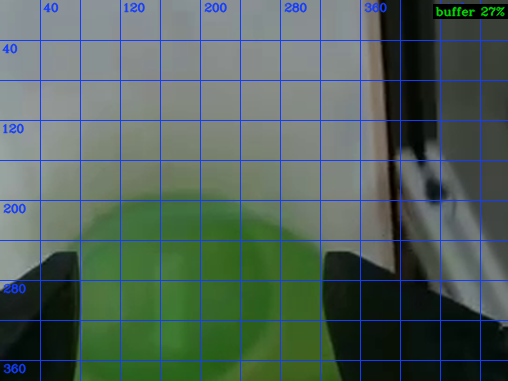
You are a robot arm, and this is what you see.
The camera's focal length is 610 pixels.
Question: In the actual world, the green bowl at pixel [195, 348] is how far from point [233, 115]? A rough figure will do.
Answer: 12 cm.

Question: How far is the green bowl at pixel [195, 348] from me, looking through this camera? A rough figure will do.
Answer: 31 cm.

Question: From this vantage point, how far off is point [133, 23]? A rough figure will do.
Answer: 26 cm.

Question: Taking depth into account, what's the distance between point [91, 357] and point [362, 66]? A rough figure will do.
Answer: 20 cm.

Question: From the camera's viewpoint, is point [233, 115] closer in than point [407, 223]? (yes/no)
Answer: Yes.

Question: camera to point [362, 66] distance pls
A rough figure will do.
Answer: 32 cm.

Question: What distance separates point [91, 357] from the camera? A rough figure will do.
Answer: 29 cm.

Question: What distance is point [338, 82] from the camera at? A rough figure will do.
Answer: 31 cm.

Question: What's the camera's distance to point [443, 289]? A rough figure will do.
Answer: 33 cm.

